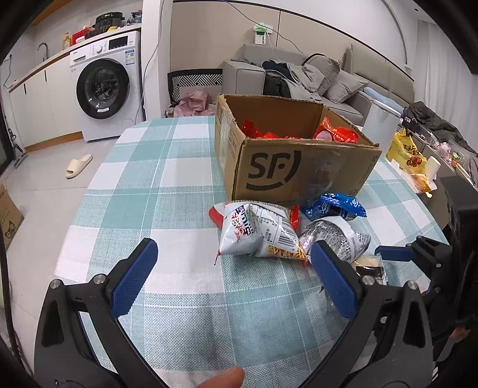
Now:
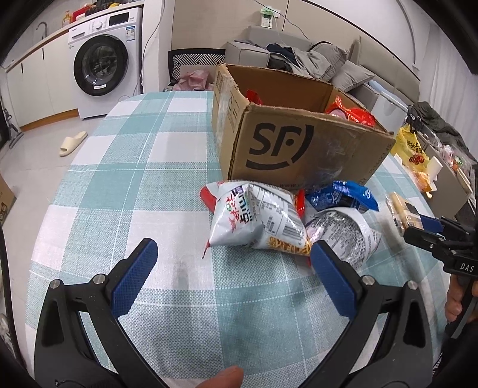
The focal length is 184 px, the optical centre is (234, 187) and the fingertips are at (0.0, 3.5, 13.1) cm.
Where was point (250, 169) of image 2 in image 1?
[249, 190]
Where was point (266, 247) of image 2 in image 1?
[267, 255]
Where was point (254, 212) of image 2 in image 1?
[255, 226]
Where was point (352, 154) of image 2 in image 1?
[339, 169]
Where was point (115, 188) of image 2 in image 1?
[132, 211]
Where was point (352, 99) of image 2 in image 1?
[341, 116]
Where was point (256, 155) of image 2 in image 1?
[254, 179]
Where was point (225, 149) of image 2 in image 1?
[228, 175]
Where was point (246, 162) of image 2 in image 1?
[246, 185]
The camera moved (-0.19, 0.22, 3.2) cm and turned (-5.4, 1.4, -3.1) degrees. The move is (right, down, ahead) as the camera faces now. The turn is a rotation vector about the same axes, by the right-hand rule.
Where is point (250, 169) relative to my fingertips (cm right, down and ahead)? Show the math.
In image 1: (249, 190)
Lens distortion: small
Without the rotation = (249, 190) rotated by (5.4, -1.4, 3.1) degrees = (245, 173)
Disparity in x = 245 - 250 = -5 px, too small to triangulate
Estimated depth ~ 16.4 cm
Right of the camera = (x - centre x) * depth / focal length = (250 - 234) * 16.4 / 184 = 1.4 cm
Down from the camera = (y - centre y) * depth / focal length = (169 - 187) * 16.4 / 184 = -1.6 cm
From the fingertips = (right, down, depth) - fingertips = (1.4, -1.6, 16.4) - (0.0, 3.5, 13.1) = (1.4, -5.1, 3.3) cm
Between the fingers? no
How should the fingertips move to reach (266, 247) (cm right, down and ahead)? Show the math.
In image 1: (267, 255)
Lens distortion: too large to triangulate
Estimated depth ~ 14.0 cm
Right of the camera ~ 2.6 cm
Down from the camera ~ 4.9 cm
From the fingertips = (right, down, depth) - fingertips = (2.6, 4.9, 14.0) - (0.0, 3.5, 13.1) = (2.6, 1.4, 0.9) cm
Between the fingers? maybe
